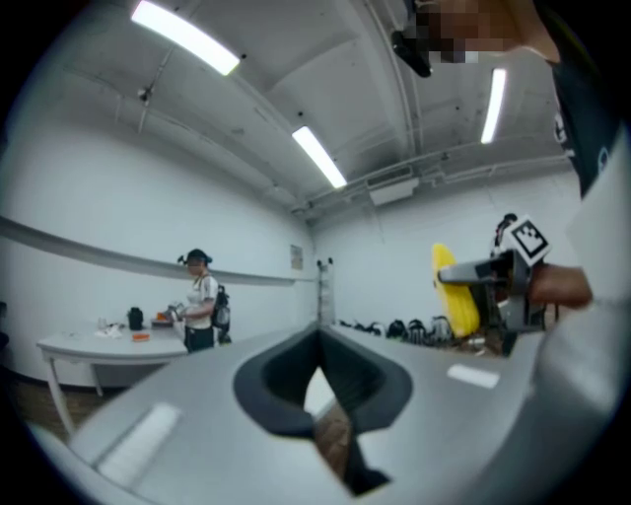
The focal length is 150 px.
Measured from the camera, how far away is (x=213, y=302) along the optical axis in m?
1.12

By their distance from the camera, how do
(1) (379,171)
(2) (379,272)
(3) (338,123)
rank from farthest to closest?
(2) (379,272) → (1) (379,171) → (3) (338,123)

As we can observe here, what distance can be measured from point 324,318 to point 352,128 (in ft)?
12.31

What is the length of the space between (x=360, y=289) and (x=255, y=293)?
209.4 centimetres

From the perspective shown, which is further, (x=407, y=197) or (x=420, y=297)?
(x=407, y=197)

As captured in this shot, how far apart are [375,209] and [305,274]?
219.5 cm

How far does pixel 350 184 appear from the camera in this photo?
304.3 cm

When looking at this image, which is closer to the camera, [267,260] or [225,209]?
[225,209]

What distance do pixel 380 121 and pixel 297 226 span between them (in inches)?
105.80

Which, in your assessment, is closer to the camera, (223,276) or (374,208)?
(223,276)

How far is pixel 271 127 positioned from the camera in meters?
1.71

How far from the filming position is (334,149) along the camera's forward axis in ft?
7.49

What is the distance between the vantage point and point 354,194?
298.2 cm

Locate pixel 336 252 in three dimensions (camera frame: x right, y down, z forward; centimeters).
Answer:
(48.0, -2.1, 354.7)

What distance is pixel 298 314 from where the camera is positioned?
298.4 centimetres

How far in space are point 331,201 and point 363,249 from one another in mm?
1260

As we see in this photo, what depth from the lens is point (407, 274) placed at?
8.705 feet

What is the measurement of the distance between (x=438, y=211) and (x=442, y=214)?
0.10 meters

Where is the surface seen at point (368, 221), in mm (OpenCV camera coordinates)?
(1185, -725, 3282)

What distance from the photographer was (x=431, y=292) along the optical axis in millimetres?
2354

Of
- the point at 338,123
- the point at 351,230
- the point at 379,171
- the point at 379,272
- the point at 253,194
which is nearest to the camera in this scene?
the point at 338,123

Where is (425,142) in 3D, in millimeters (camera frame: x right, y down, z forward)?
(2032, -2069, 2030)

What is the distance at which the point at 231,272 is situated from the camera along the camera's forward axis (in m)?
2.02
